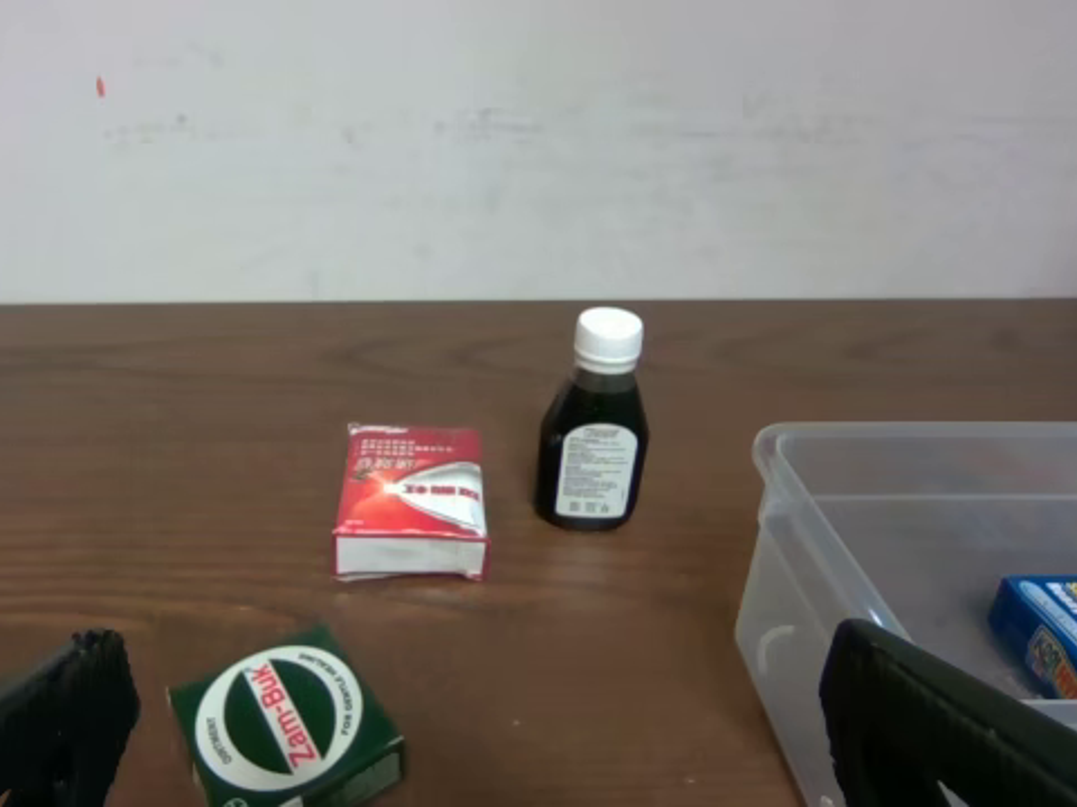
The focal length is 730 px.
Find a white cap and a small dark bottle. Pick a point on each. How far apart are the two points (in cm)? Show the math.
White cap: pixel (606, 326), depth ≈ 32.7 cm
Small dark bottle: pixel (593, 427), depth ≈ 34.1 cm
Difference in the image plane ≈ 4.6 cm
Depth difference = 34.1 − 32.7 = 1.4 cm
Straight-line distance = √(difference in the image plane² + depth difference²) = √(4.6² + 1.4²) = 4.8 cm
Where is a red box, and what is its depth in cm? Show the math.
Location: (413, 492)
Edges: (342, 502), (483, 502)
Span in the image = 483 − 342 = 141 px
Real span ≈ 6.6 cm
Distance from the camera = focal length × real span ÷ span in the image = 730 × 6.6 ÷ 141 = 34.2 cm
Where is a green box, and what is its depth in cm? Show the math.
Location: (288, 729)
Edges: (198, 774), (373, 699)
Span in the image = √((373 − 198)² + (774 − 699)²) = 190 px
Real span ≈ 5.9 cm
Distance from the camera = focal length × real span ÷ span in the image = 730 × 5.9 ÷ 190 = 22.7 cm
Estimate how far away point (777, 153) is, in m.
0.573
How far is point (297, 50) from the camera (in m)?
0.506
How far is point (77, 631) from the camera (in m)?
0.306
